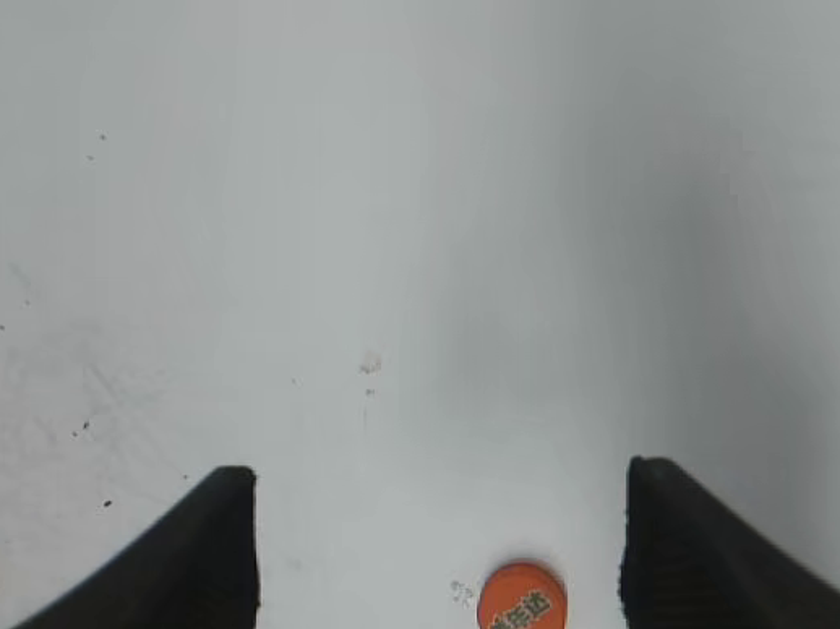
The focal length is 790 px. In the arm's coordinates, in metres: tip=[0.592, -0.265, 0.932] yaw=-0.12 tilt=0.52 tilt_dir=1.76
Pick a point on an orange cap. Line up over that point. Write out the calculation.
Orange cap: at (522, 607)
Where the gripper would land: (510, 464)
Error right in the picture ≈ 0.004 m
Error up in the picture ≈ -0.044 m
Picture right, in the arm's axes = (cos(yaw), sin(yaw)) = (cos(-0.12), sin(-0.12)) = (0.993, -0.120)
Picture up, in the arm's axes = (-sin(yaw), cos(yaw)) = (0.120, 0.993)
Move = error right × picture right + error up × picture up = 0.004 × (0.993, -0.120) + (-0.044) × (0.120, 0.993) = (-0.001, -0.044) m
New position = tip + move = (0.592, -0.265) + (-0.001, -0.044) = (0.591, -0.309) m
Length of the move = √((-0.001)² + (-0.044)²) = 0.044 m
Lined up before moving (within 0.02 m)? 0.044 ≥ 0.02, so no
